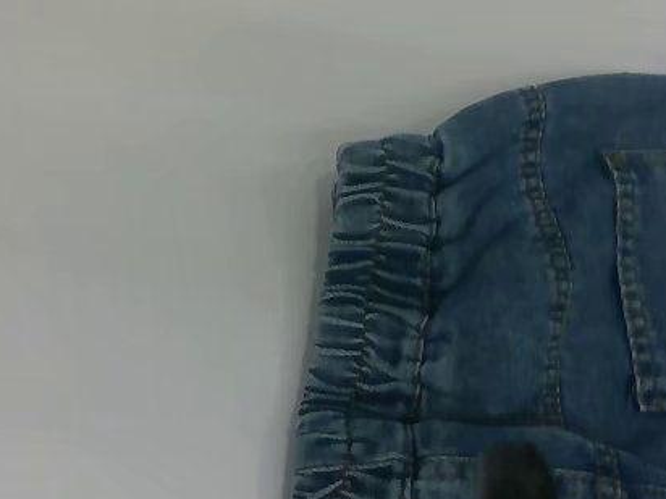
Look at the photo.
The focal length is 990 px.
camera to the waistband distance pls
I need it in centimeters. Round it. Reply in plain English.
It's about 36cm away.
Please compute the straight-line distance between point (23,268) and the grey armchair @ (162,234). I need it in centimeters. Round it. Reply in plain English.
I can't spot any grey armchair.
